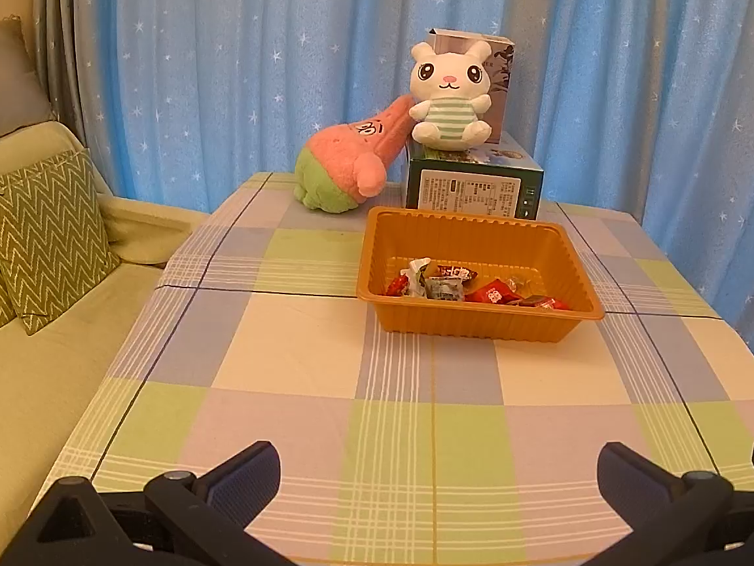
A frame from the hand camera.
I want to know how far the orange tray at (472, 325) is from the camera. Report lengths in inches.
21.5 inches
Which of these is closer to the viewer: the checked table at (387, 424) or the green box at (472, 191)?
The checked table
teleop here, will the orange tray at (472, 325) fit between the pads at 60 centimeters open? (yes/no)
Yes
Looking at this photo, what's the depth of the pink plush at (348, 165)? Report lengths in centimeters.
73.7 centimeters
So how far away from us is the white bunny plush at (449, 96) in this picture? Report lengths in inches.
26.6 inches
